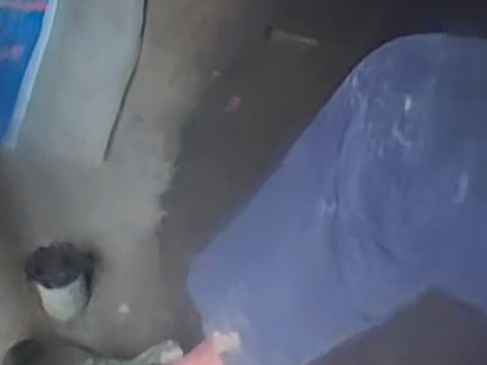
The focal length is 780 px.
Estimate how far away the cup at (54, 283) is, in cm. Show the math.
Edges: (59, 243), (59, 322)
Real size ≈ 9.1 cm
Apparent size = 322 − 243 = 79 px
Depth = focal length × real size / apparent size = 780 × 9.1 / 79 = 89.8 cm
